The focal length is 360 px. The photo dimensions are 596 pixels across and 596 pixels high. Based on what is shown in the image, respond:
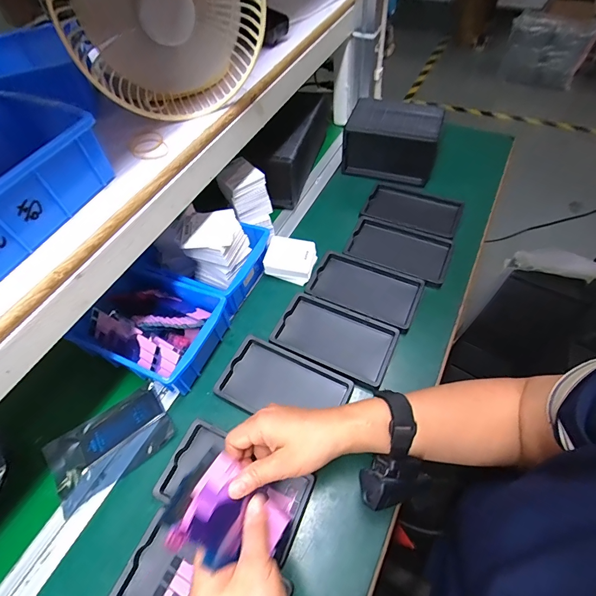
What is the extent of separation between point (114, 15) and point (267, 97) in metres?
0.20

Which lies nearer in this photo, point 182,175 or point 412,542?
point 182,175

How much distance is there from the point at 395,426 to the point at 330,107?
2.171 ft

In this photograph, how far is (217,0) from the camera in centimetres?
37.6

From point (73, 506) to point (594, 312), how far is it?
95.4 centimetres

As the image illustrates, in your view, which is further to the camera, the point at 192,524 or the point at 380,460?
the point at 380,460

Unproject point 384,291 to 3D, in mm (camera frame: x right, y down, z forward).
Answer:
(135, -10, 554)

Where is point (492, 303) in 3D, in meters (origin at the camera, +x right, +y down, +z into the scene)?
(0.449, 0.013, 0.822)

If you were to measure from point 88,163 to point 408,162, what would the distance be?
20.35 inches

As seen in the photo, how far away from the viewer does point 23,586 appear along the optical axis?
366 millimetres

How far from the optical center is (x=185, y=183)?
0.41 meters

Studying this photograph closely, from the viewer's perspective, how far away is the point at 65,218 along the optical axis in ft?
1.07

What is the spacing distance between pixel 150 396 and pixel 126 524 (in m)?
0.14

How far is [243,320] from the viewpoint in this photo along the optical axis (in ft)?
1.74

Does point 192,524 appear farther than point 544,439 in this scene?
No

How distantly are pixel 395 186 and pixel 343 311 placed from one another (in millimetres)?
292

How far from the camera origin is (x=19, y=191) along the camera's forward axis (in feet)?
0.95

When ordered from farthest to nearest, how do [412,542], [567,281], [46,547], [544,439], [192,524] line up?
[567,281]
[412,542]
[46,547]
[544,439]
[192,524]

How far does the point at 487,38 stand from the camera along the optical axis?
1929 millimetres

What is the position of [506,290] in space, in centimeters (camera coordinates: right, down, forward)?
(47.6, -1.7, 81.1)

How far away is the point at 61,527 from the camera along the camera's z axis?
394 mm

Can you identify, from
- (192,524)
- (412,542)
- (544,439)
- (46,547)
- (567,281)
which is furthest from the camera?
(567,281)

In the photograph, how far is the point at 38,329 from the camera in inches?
12.00
